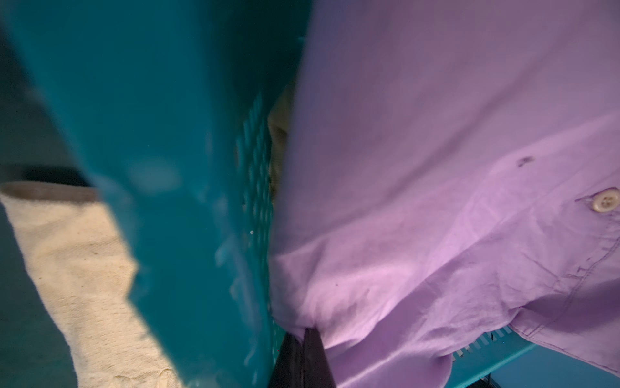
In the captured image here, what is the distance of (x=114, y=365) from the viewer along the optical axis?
0.178 metres

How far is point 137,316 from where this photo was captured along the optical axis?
0.164 m

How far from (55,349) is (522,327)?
367 millimetres

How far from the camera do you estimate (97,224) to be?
12.2cm

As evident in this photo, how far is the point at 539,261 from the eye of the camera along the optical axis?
15.5 centimetres

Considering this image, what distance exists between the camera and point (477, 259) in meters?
0.135

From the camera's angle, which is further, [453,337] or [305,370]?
[453,337]

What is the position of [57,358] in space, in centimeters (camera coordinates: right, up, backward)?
(-18.2, -10.8, -15.7)

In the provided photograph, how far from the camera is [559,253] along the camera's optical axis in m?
0.153

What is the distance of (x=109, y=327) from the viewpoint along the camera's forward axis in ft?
0.524

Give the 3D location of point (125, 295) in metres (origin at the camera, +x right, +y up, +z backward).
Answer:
(-0.127, -0.063, -0.151)

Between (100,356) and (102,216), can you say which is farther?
(100,356)

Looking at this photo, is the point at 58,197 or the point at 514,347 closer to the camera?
the point at 58,197

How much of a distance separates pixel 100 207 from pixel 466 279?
22.0 cm

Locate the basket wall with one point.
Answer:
[174, 168]

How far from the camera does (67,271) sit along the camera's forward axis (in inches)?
5.08

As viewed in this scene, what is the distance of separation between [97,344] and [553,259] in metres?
0.341

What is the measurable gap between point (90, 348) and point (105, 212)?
4.60 inches
